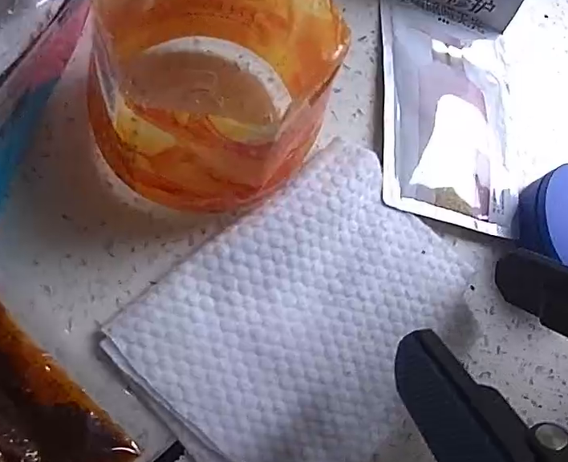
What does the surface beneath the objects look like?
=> It is a light-coloured surface with dark speckles.
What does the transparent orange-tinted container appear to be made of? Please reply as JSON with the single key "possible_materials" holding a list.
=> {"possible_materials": ["plastic", "glass"]}
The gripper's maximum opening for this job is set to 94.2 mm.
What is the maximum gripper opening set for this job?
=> 94.2 mm
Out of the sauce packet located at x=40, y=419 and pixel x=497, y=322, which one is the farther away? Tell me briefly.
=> Looks like pixel x=497, y=322.
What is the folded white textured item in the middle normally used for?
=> Wiping or drying things
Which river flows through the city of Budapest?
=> The Danube
